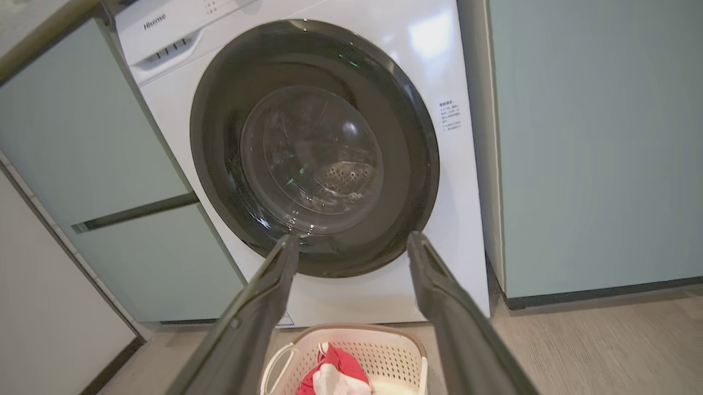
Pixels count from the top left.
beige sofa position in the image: not found
distance from camera to the point at (554, 211): 0.49 m
point-to-point distance the door at (314, 147)–the point at (468, 168): 0.30 m
camera range to the point at (250, 256): 0.68 m
